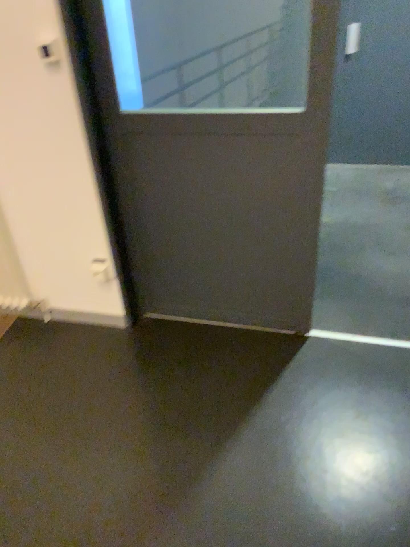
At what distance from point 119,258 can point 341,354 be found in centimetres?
112

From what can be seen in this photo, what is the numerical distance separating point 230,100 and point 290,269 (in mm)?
770

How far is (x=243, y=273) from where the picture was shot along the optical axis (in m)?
2.12

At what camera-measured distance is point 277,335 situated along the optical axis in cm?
219

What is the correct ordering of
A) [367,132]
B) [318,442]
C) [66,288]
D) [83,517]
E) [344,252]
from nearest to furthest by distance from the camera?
[83,517] < [318,442] < [66,288] < [344,252] < [367,132]

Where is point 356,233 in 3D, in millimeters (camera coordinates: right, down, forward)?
(1006, -228, 2980)

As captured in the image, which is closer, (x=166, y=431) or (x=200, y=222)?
(x=166, y=431)

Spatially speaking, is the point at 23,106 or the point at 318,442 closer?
the point at 318,442

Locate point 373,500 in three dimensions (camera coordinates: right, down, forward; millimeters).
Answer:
(556, 762, 1481)

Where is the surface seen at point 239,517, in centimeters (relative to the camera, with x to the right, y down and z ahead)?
(11, 81, 146)

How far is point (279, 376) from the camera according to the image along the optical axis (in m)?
1.97

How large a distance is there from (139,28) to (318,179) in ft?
2.87

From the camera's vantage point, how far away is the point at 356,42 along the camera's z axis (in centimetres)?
351

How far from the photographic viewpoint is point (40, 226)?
2166 millimetres

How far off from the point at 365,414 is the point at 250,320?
0.70 meters

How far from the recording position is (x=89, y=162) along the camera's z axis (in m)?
1.88

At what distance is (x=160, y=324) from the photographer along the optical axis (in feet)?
7.56

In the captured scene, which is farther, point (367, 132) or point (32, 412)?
point (367, 132)

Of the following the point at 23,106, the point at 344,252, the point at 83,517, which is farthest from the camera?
the point at 344,252

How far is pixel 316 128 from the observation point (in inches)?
65.6

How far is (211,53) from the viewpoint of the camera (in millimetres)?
1634

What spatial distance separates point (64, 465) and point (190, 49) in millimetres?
1596

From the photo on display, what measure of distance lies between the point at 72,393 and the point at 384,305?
157 cm
